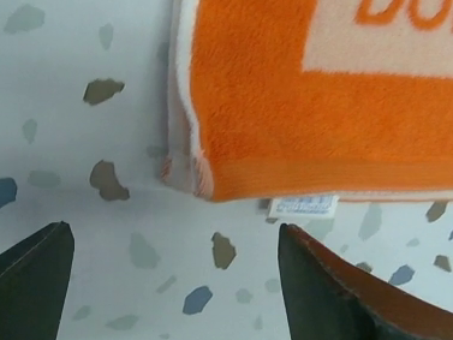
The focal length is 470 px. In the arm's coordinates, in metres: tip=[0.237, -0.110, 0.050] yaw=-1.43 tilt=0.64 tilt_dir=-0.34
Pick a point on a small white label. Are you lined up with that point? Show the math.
Small white label: at (313, 206)
Spot straight below the gripper: (141, 187)
Offset right in the image: about 0.079 m
Offset up in the image: about -0.017 m
Image right, in the arm's axes = (cos(yaw), sin(yaw)) = (cos(-1.43), sin(-1.43)) = (0.140, -0.990)
Image up, in the arm's axes = (-sin(yaw), cos(yaw)) = (0.990, 0.140)
Move = offset right * image right + offset up * image up = 0.079 * (0.140, -0.990) + (-0.017) * (0.990, 0.140) = (-0.006, -0.081) m
Goal = tip + move = (0.237, -0.110) + (-0.006, -0.081) = (0.231, -0.191) m
Distance to move = sqrt((-0.006)^2 + (-0.081)^2) = 0.081 m
Lined up (within 0.02 m)? 0.081 >= 0.02, so no
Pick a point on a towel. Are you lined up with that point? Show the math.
Towel: at (374, 42)
Spot straight below the gripper: (141, 187)
Offset right in the image: about 0.100 m
Offset up in the image: about 0.057 m
Image right, in the arm's axes = (cos(yaw), sin(yaw)) = (cos(-1.43), sin(-1.43)) = (0.140, -0.990)
Image up, in the arm's axes = (-sin(yaw), cos(yaw)) = (0.990, 0.140)
Move = offset right * image right + offset up * image up = 0.100 * (0.140, -0.990) + 0.057 * (0.990, 0.140) = (0.070, -0.091) m
Goal = tip + move = (0.237, -0.110) + (0.070, -0.091) = (0.307, -0.201) m
Distance to move = sqrt(0.070^2 + (-0.091)^2) = 0.115 m
Lined up (within 0.02 m)? 0.115 >= 0.02, so no
